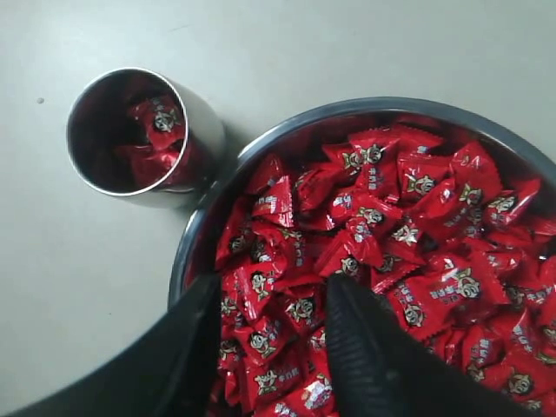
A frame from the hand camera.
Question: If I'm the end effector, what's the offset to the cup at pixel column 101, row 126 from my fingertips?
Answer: left by 9.6 cm; up by 2.1 cm; forward by 13.7 cm

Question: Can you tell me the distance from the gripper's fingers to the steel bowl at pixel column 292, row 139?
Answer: 13.9 cm

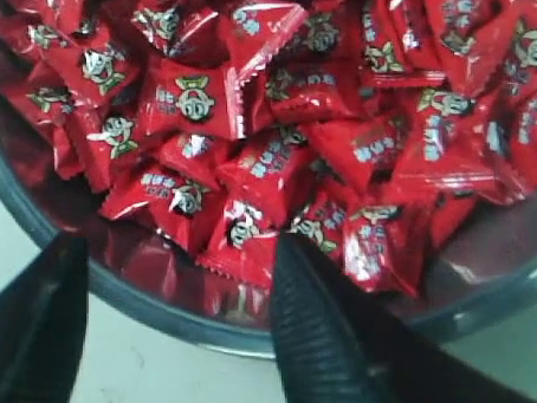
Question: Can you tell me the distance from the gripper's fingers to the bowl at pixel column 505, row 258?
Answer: 10.1 cm

